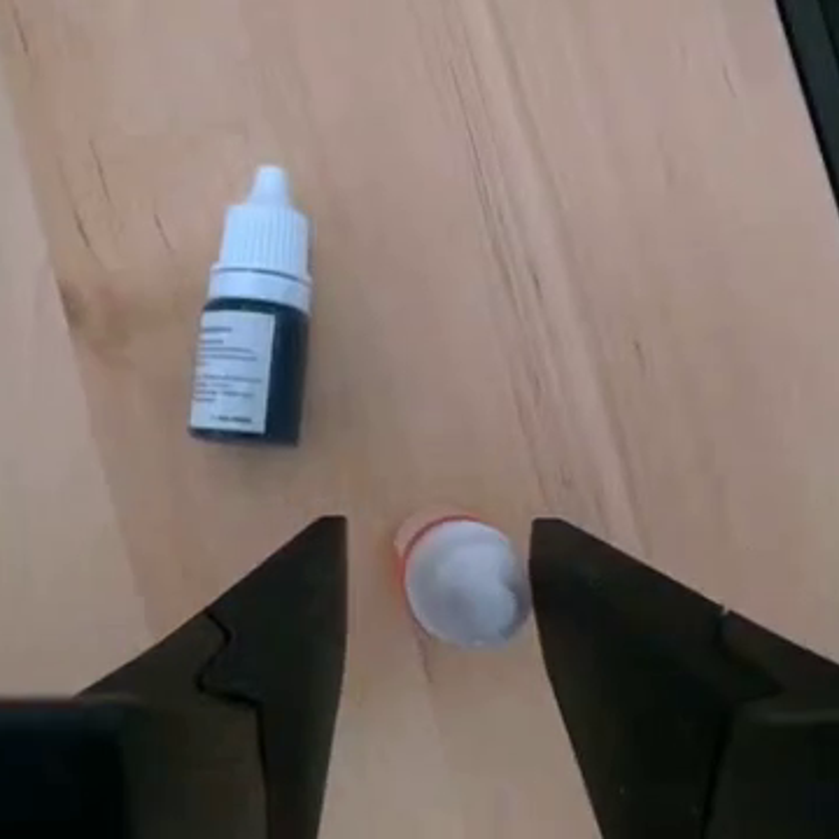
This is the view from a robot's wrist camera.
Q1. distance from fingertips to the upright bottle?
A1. Close to 0.8 cm.

